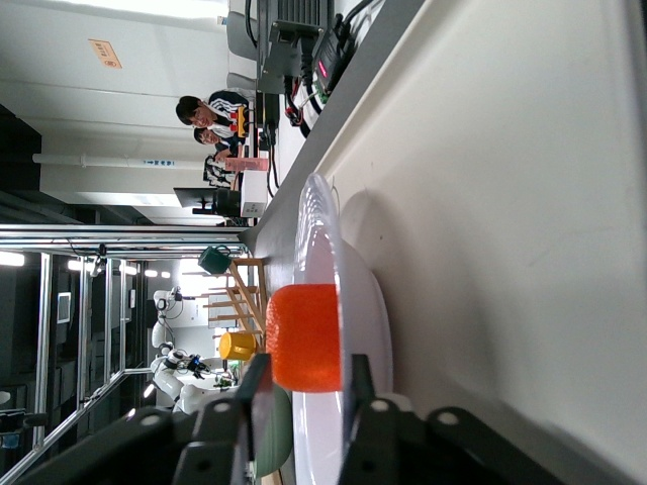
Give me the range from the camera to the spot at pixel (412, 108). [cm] The spot at pixel (412, 108) sits about 19.1 cm away.
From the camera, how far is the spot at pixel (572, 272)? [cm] It's roughly 10.2 cm from the lens.
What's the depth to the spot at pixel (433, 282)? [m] Roughly 0.172 m from the viewpoint.
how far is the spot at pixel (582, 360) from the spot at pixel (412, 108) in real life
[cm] roughly 13.5 cm
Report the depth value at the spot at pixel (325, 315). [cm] I'd say 21.3 cm.
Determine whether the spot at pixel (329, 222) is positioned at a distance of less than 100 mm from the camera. No.
